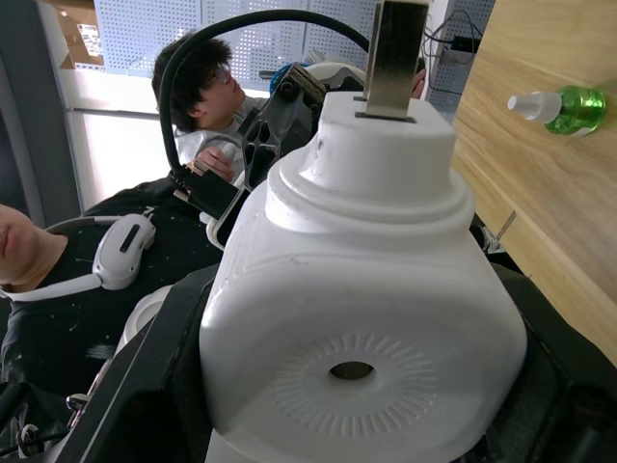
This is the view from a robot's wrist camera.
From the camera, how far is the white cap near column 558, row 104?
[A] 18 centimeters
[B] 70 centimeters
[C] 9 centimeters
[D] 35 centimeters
[D]

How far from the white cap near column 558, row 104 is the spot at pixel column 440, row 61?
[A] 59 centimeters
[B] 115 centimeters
[A]

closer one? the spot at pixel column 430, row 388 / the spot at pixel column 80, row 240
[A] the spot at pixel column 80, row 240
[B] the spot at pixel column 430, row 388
[B]

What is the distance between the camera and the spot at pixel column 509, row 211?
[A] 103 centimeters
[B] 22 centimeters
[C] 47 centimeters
[C]

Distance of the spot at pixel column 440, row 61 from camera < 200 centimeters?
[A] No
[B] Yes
[B]

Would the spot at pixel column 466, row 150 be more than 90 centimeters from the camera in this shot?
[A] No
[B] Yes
[A]

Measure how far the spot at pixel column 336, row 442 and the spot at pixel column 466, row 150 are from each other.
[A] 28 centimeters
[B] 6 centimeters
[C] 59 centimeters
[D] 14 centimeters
[C]

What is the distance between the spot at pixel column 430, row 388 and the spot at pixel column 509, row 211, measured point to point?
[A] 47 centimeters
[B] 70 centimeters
[A]

